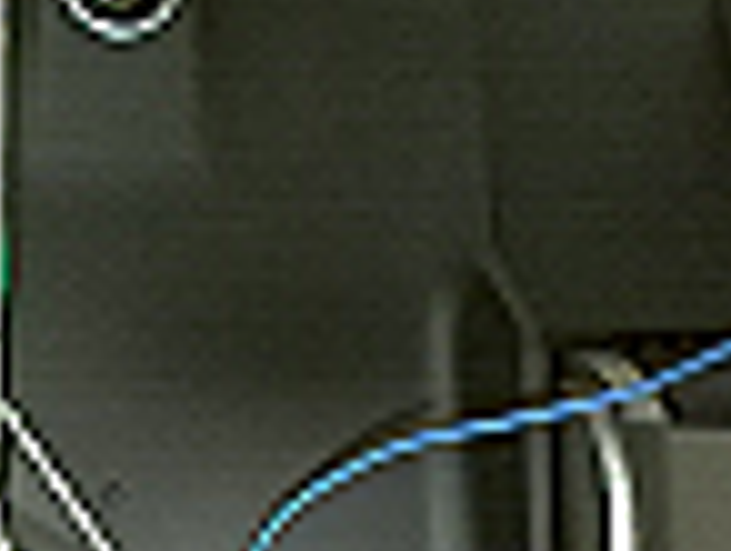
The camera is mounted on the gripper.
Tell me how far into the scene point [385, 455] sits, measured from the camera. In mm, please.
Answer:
Its depth is about 372 mm.
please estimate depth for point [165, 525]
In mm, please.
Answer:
I'd estimate 377 mm.
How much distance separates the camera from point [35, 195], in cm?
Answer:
40.0 cm.
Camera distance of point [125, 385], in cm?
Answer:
That's 39.1 cm.
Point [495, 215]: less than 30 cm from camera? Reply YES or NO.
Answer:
NO
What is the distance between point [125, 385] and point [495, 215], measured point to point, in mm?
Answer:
I'd say 208 mm.
